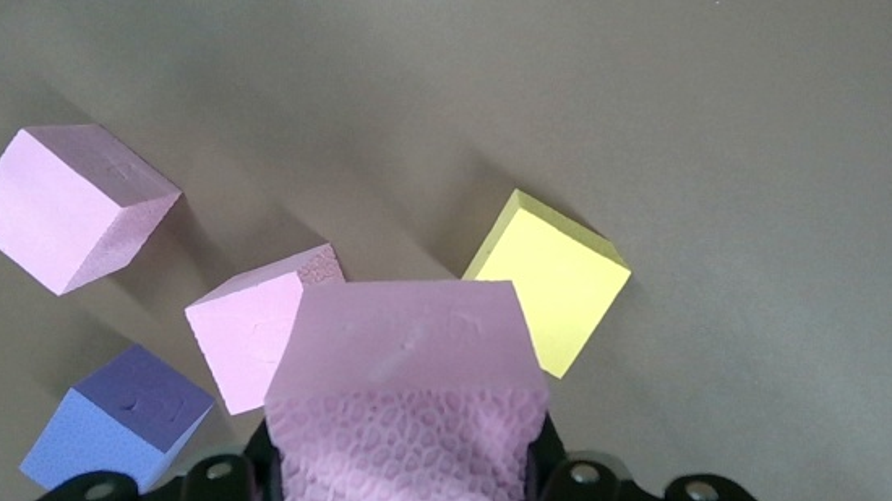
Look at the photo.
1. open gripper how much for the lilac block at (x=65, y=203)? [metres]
For the lilac block at (x=65, y=203), the width is 0.085 metres.
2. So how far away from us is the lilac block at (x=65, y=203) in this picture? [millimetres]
The lilac block at (x=65, y=203) sits 305 millimetres from the camera.
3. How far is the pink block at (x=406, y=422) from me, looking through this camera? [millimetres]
The distance between the lens and the pink block at (x=406, y=422) is 124 millimetres.
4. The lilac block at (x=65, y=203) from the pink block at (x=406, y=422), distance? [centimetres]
Taking depth into account, the lilac block at (x=65, y=203) and the pink block at (x=406, y=422) are 25.9 centimetres apart.
